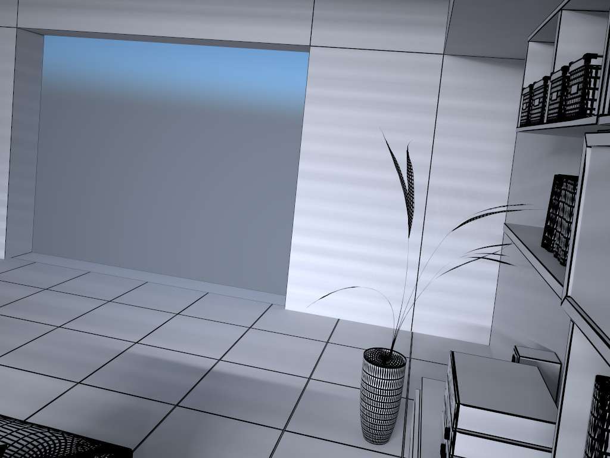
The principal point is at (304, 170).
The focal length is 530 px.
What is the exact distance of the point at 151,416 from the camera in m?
2.70

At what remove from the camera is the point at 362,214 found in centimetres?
429

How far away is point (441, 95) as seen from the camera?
4.09 metres

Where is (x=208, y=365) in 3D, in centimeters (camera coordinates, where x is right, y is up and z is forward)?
(-61, -123, 332)

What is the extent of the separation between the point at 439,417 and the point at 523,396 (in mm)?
463

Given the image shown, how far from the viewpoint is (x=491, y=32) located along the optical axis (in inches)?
123

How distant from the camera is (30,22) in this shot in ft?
16.1

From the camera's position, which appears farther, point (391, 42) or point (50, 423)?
point (391, 42)

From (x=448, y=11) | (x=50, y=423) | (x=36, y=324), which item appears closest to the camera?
(x=50, y=423)

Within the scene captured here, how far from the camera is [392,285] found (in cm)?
426

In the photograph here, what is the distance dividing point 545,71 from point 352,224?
7.67 feet

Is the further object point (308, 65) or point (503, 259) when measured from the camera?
point (308, 65)

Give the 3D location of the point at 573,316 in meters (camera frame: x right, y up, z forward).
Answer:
(0.57, -0.31, 1.11)

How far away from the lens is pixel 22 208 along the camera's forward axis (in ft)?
17.3

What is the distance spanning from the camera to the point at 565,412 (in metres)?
1.22

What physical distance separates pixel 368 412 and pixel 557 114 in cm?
177

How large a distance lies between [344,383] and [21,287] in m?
2.86

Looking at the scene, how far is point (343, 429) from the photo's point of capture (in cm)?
276

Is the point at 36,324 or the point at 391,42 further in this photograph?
the point at 391,42

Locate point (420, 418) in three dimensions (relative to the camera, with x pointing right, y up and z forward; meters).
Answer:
(0.46, -0.98, 2.09)

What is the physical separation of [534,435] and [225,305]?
3.14 meters

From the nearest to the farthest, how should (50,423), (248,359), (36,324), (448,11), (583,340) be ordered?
(583,340), (50,423), (248,359), (36,324), (448,11)

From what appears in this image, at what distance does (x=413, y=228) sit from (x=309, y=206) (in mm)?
864
